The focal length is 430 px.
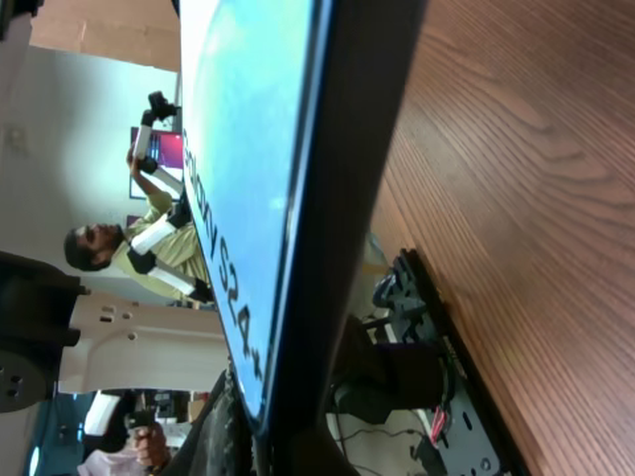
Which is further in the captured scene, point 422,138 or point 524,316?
point 422,138

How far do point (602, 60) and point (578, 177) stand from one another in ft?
0.286

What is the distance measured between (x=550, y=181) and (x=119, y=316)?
35.3 centimetres

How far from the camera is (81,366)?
0.278 m

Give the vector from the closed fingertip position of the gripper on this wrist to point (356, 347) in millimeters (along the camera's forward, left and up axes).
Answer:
(280, -42, -59)

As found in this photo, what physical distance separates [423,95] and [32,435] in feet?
14.689

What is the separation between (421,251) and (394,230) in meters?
0.067

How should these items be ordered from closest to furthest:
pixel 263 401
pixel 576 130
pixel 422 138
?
1. pixel 263 401
2. pixel 576 130
3. pixel 422 138

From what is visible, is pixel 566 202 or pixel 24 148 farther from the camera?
pixel 24 148

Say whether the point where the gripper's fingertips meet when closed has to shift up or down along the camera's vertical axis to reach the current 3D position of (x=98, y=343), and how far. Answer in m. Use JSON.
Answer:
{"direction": "down", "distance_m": 0.037}

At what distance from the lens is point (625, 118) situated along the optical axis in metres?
0.317

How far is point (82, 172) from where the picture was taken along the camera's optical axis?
355.6 centimetres

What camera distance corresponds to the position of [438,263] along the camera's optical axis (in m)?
0.490

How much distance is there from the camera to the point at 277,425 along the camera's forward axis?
66mm

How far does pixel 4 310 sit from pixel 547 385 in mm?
398

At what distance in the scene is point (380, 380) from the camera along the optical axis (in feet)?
1.263

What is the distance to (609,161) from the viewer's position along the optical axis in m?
0.324

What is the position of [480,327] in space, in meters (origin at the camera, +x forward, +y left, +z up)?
(0.424, -0.153, -0.085)

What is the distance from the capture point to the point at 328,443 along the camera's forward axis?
0.064m

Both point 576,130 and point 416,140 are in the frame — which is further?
point 416,140

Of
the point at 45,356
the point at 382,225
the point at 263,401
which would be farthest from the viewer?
the point at 382,225

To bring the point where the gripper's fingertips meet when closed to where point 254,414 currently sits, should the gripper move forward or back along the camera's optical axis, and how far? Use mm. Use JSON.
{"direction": "back", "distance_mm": 25}

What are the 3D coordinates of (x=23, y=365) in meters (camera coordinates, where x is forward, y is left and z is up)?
(0.249, 0.183, -0.080)

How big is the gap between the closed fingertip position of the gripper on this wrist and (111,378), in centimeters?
25.1

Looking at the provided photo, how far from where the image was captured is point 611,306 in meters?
0.313

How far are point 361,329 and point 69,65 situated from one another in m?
3.772

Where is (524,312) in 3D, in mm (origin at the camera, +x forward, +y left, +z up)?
(379, -173, -63)
